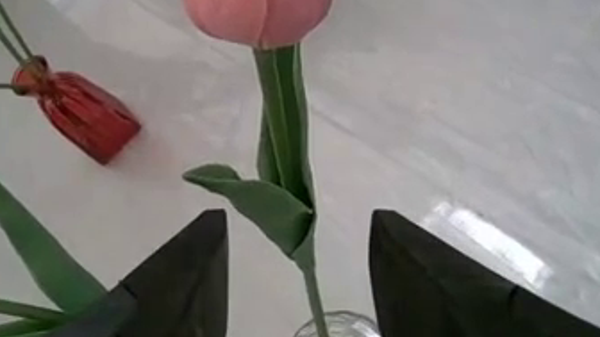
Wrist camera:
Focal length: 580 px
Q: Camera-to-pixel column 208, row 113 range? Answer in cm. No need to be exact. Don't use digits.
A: fifty-one centimetres
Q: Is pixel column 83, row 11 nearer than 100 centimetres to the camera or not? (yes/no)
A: yes
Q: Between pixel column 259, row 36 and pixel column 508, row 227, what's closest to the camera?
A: pixel column 259, row 36
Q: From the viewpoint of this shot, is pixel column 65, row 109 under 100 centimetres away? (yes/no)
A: yes
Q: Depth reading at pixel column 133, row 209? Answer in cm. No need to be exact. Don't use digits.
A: fifty centimetres
